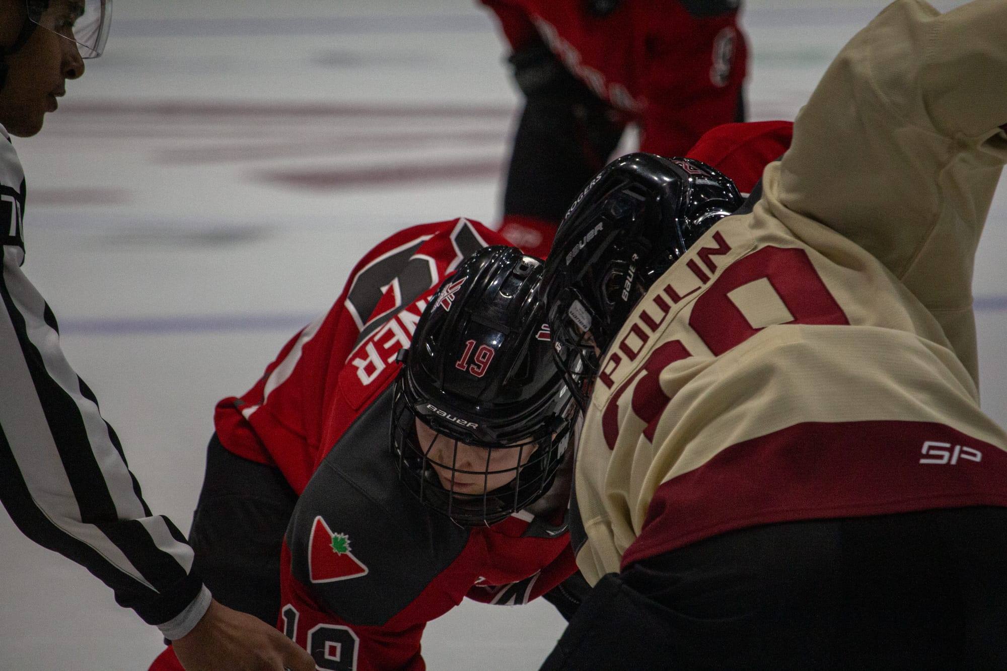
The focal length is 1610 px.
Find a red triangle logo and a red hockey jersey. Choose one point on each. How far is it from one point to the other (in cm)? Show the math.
Red triangle logo: pixel (331, 555), depth: about 201.2 cm
Red hockey jersey: pixel (357, 485), depth: about 203.3 cm
Gap across the image: about 9.2 cm
Depth gap = 203.3 - 201.2 = 2.1 cm
Total distance = sqrt(gap across the image^2 + depth gap^2) = sqrt(9.2^2 + 2.1^2) = 9.4 cm
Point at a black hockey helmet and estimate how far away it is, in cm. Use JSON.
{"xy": [481, 393], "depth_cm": 193.8}
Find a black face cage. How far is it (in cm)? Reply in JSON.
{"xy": [487, 500], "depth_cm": 199.4}
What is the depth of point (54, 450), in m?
1.907
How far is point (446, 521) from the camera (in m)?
2.035
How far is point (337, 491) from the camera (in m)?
2.036
